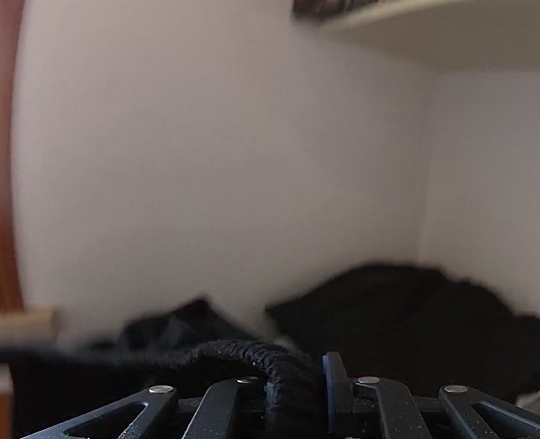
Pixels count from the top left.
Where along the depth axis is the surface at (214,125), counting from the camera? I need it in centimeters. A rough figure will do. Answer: It's 42 cm away.
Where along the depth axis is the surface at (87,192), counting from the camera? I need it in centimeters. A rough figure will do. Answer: It's 37 cm away.
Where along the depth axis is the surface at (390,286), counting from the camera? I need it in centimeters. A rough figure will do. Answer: It's 42 cm away.
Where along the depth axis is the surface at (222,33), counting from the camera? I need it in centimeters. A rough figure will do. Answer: It's 41 cm away.
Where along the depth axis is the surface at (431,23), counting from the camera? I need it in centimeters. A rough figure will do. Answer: It's 37 cm away.
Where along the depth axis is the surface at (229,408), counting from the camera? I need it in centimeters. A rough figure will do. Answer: It's 7 cm away.
